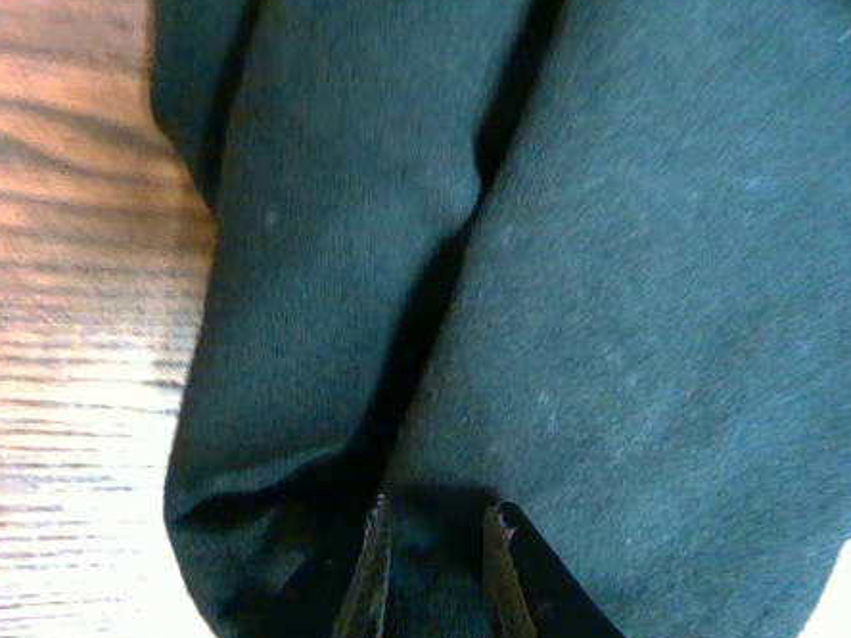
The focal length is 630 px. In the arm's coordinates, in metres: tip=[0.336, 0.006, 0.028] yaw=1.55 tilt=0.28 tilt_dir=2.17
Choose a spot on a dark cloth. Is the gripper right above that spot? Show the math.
Dark cloth: at (666, 173)
Where the gripper would land: (395, 417)
Error right in the image ≈ 0.041 m
Error up in the image ≈ 0.051 m
Image right, in the arm's axes = (cos(yaw), sin(yaw)) = (cos(1.55), sin(1.55)) = (0.021, 1.000)
Image up, in the arm's axes = (-sin(yaw), cos(yaw)) = (-1.000, 0.021)
Move = error right · image right + error up · image up = 0.041 · (0.021, 1.000) + 0.051 · (-1.000, 0.021) = (-0.050, 0.042) m
Goal = tip + move = (0.336, 0.006) + (-0.050, 0.042) = (0.286, 0.048) m
Length of the move = √((-0.050)² + 0.042²) = 0.065 m
Lined up (within 0.02 m)? 0.065 ≥ 0.02, so no
